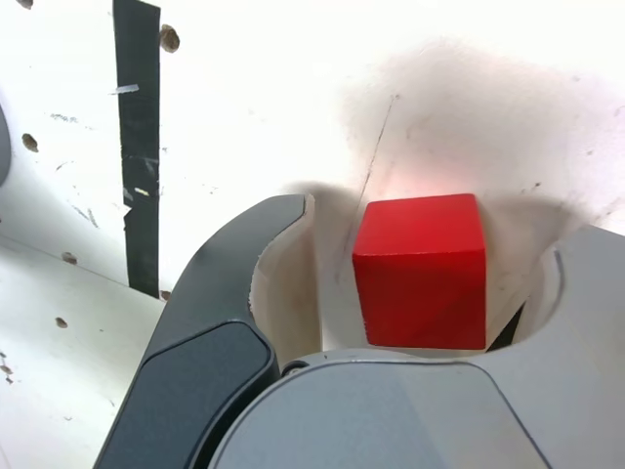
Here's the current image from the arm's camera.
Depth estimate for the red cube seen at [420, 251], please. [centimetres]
11.6cm.
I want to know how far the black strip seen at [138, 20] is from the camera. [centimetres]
14.3cm.
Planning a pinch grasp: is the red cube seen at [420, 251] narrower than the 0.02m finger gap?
Nope.
